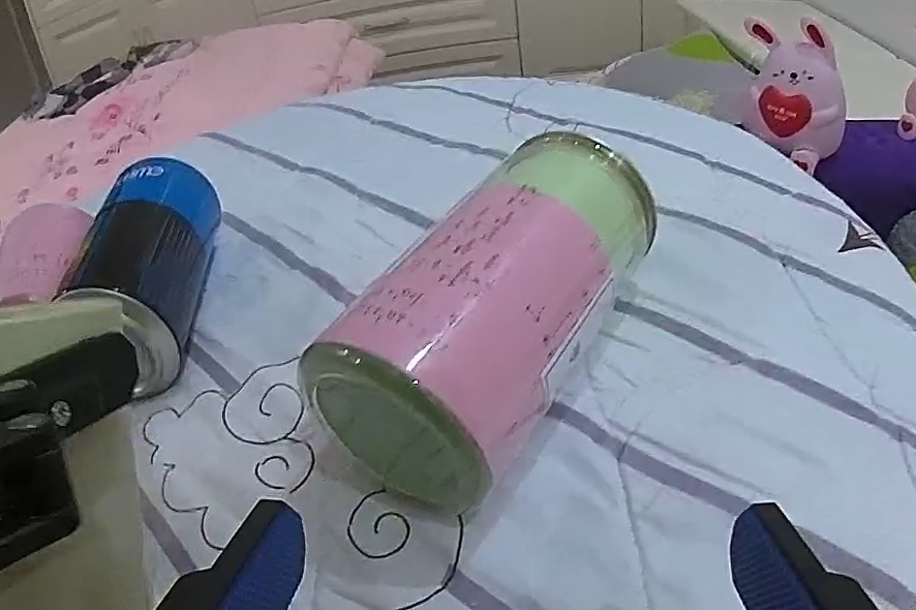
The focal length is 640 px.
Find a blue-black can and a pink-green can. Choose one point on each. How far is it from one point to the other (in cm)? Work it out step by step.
Blue-black can: pixel (149, 248), depth ≈ 23.9 cm
Pink-green can: pixel (448, 360), depth ≈ 16.3 cm
Offset in the image plane ≈ 14.5 cm
Depth offset = 23.9 - 16.3 = 7.6 cm
Distance = √(offset in the image plane² + depth offset²) = √(14.5² + 7.6²) = 16.4 cm
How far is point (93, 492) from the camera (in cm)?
14.1
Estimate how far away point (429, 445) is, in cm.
16.9
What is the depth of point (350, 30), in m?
1.38
